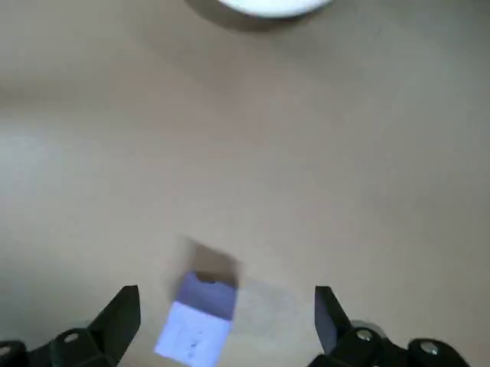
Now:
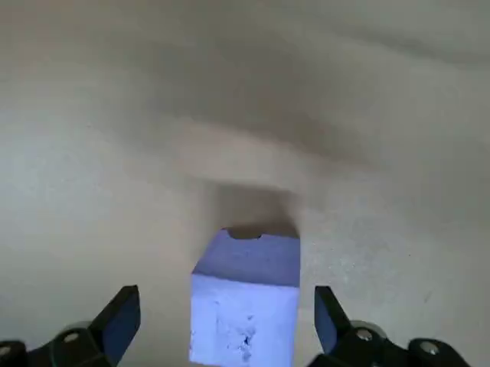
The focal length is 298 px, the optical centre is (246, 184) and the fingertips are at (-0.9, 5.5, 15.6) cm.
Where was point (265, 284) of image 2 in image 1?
[212, 315]
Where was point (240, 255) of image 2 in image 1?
[201, 293]
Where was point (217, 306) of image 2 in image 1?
[183, 323]
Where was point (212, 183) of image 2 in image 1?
[189, 239]
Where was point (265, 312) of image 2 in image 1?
[208, 331]
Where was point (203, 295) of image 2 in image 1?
[175, 315]
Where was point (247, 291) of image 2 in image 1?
[201, 317]
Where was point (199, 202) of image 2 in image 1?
[180, 251]
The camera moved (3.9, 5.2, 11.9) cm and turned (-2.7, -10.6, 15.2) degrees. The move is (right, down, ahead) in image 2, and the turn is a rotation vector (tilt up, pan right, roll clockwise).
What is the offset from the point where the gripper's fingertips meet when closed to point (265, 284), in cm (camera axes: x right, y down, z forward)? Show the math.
Same point in image 1: (212, 315)
Lens distortion: small
With the camera's turn undone = (212, 315) rotated by (2.7, 10.6, -15.2) degrees = (300, 296)
Parallax in x = 300 − 265 = 35 px
Pixels from centre = 300 − 246 = 54 px
Depth = (focal length × move right − pixels from centre × move ahead) ÷ parallax = (298 × 3.9 − 54 × 11.9) ÷ 35 = (1162.2 − 642.6) ÷ 35 = 519.6 ÷ 35 = 14.8 cm
Right of the camera = (x − centre x) × depth ÷ focal length = (265 − 246) × 14.8 ÷ 298 = 0.9 cm
Down from the camera = (y − centre y) × depth ÷ focal length = (284 − 184) × 14.8 ÷ 298 = 5.0 cm
From the fingertips = (right, down, depth) − fingertips = (0.9, 5.0, 14.8) − (-0.9, 5.5, 15.6) = (1.8, -0.5, -0.8) cm
Between the fingers? yes
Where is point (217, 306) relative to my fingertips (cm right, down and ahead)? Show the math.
Same point in image 1: (183, 323)
Lens distortion: small
With the camera's turn undone = (183, 323) rotated by (2.7, 10.6, -15.2) degrees = (274, 309)
Parallax in x = 274 − 217 = 57 px
Pixels from centre = 274 − 246 = 28 px
Depth = (focal length × move right − pixels from centre × move ahead) ÷ parallax = (298 × 3.9 − 28 × 11.9) ÷ 57 = (1162.2 − 333.2) ÷ 57 = 829 ÷ 57 = 14.5 cm
Right of the camera = (x − centre x) × depth ÷ focal length = (217 − 246) × 14.5 ÷ 298 = -1.4 cm
Down from the camera = (y − centre y) × depth ÷ focal length = (306 − 184) × 14.5 ÷ 298 = 5.9 cm
From the fingertips = (right, down, depth) − fingertips = (-1.4, 5.9, 14.5) − (-0.9, 5.5, 15.6) = (-0.5, 0.4, -1.1) cm
Between the fingers? yes
